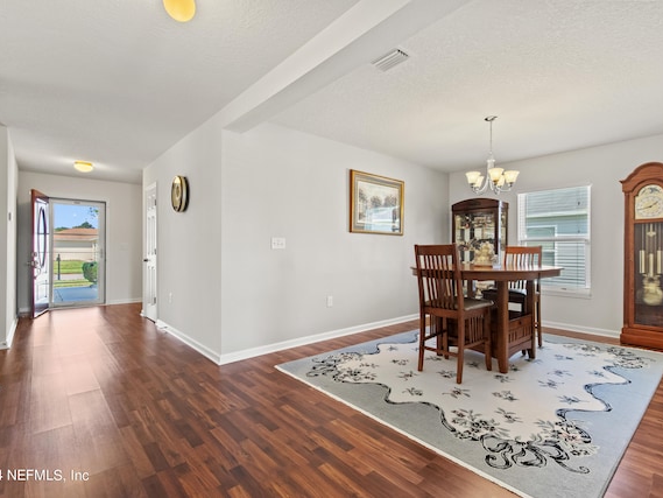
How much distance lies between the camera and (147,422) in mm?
2104

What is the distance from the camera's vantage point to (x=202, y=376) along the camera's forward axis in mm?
2883

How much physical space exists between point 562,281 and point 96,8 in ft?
18.2

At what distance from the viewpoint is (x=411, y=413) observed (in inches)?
87.2

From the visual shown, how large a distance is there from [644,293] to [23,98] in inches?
257

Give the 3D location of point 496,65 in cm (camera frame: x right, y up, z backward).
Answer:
(119, 131, -243)

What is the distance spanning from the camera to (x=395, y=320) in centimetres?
491

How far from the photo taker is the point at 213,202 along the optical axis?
3368 millimetres

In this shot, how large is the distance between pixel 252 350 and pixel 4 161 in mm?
3420

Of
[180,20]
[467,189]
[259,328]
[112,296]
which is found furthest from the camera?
[112,296]

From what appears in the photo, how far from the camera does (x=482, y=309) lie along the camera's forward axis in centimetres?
299

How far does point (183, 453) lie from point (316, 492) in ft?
2.53

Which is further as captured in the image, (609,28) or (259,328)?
(259,328)

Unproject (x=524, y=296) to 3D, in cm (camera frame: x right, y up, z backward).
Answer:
(200, -49, -350)

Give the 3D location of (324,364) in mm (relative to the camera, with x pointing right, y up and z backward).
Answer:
(-64, -1063, -3133)

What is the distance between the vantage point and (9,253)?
4197mm

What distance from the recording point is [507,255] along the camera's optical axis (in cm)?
425

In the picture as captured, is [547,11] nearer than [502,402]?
Yes

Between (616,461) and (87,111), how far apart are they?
471 cm

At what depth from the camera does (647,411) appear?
2.25m

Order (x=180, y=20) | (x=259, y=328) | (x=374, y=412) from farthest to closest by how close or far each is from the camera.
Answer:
(x=259, y=328), (x=374, y=412), (x=180, y=20)

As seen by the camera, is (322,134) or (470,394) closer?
(470,394)

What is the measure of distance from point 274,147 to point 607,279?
14.4 feet
